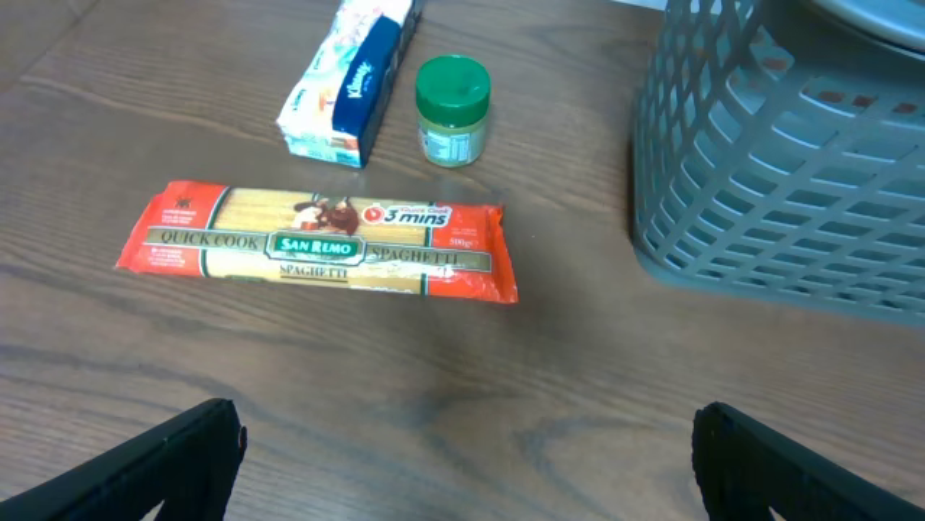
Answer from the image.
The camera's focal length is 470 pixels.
is the green-lidded jar left of the jaws
(yes/no) Answer: Yes.
The green-lidded jar - up or down from the gripper's centerline in the wrist image? Tell me briefly. Answer: Up, toward the green-lidded jar.
How far ahead of the fingertips, in the direction they point, is the green-lidded jar? Answer in a sentence. Answer: That'd be 360 millimeters.
